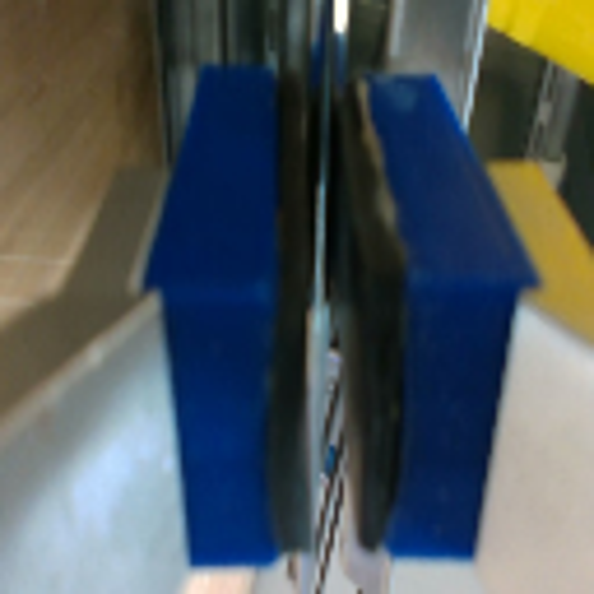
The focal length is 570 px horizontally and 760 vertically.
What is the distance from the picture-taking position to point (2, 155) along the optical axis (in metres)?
0.152

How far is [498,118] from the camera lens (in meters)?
0.350

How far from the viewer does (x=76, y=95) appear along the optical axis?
173 millimetres

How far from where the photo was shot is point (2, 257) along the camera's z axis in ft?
0.516
